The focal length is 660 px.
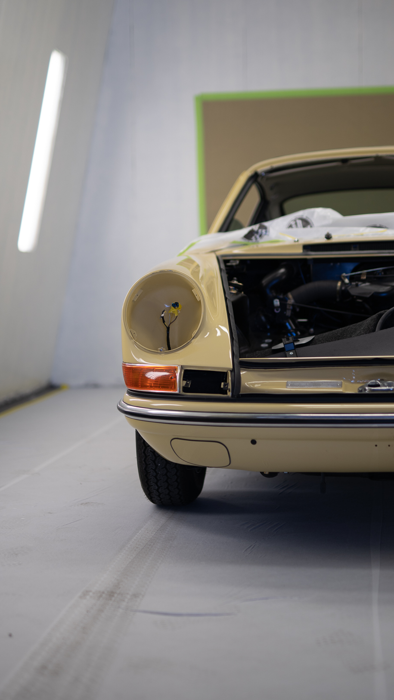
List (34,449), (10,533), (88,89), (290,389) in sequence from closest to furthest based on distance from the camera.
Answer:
(290,389) → (10,533) → (34,449) → (88,89)

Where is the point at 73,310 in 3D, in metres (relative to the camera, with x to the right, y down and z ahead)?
(-1.25, -0.41, 6.76)

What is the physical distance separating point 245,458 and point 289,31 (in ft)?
18.2

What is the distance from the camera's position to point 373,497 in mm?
2820

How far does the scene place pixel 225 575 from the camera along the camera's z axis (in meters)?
2.08

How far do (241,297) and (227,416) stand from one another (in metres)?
0.73

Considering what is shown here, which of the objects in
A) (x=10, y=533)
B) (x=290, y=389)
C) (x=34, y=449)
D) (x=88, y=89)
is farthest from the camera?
(x=88, y=89)

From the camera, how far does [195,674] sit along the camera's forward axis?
1542mm

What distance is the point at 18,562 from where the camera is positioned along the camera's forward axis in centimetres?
222

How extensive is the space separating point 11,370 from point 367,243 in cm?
396

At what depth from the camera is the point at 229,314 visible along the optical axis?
85.6 inches

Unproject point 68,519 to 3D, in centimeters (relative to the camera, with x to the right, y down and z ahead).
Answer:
(-51, 67, 266)

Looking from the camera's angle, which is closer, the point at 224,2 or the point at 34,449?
the point at 34,449

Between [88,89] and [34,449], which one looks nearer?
[34,449]

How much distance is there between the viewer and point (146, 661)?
63.4 inches

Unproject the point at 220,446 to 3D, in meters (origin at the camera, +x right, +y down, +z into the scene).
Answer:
(0.07, 0.30, 2.09)

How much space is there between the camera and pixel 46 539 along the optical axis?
2.44m

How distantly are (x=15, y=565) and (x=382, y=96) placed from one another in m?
5.69

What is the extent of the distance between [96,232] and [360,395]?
201 inches

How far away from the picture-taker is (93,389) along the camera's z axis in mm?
6626

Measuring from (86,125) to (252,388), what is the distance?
16.7 feet

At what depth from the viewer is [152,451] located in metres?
2.51
